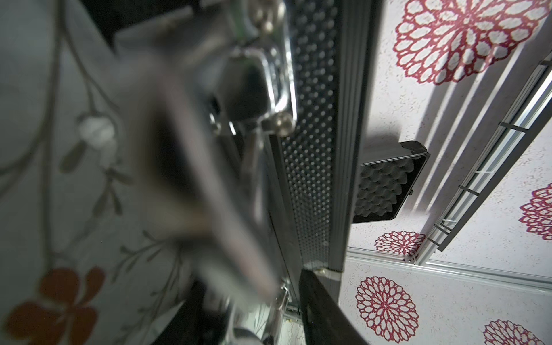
depth from camera for the spot at (397,56)
Give it in millimetres. Answer in a sentence.
I'd say 373 mm.
depth from camera for the spot at (235,318)
Give it in millimetres. Answer in a sentence.
I'd say 95 mm.
depth from camera for the spot at (170,324)
Give it in millimetres. Answer in a sentence.
I'd say 62 mm.
